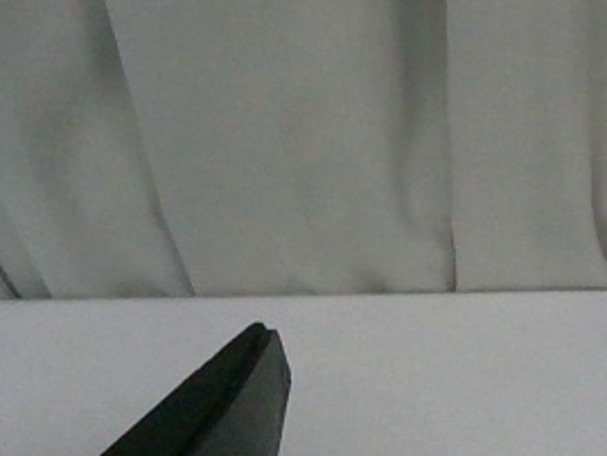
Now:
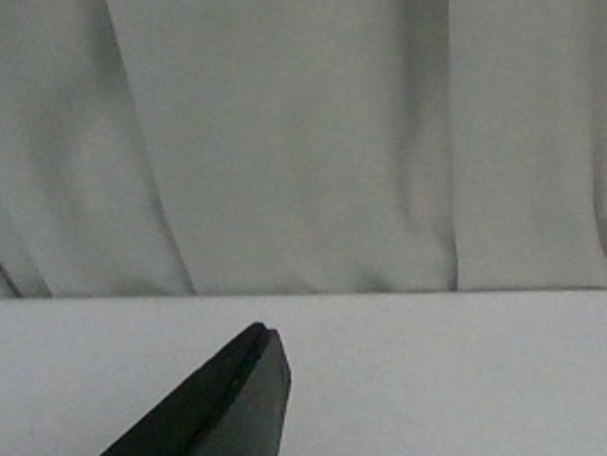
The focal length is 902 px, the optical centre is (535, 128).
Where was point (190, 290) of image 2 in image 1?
[190, 291]
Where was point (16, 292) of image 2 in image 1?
[17, 294]
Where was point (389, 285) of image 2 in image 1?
[388, 286]
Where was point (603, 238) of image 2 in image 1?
[602, 238]
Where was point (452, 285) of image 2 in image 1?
[451, 286]
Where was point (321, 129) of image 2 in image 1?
[320, 130]
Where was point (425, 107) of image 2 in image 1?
[423, 107]
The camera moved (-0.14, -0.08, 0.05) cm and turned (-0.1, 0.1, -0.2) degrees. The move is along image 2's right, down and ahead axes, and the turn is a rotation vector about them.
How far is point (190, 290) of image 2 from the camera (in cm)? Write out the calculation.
Match in image 1: (190, 291)
Lens distortion: small
Without the rotation = (190, 291) rotated by (0.1, -0.1, 0.2) degrees = (188, 288)
Shift in x = 188 − 190 = -2 px, too small to triangulate
Depth by eye ≈ 48.4 cm
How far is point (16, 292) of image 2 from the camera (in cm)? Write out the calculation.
Match in image 1: (17, 294)
Lens distortion: small
Without the rotation = (17, 294) rotated by (0.1, -0.1, 0.2) degrees = (14, 291)
Shift in x = 14 − 16 = -2 px, too small to triangulate
Depth by eye ≈ 48.8 cm
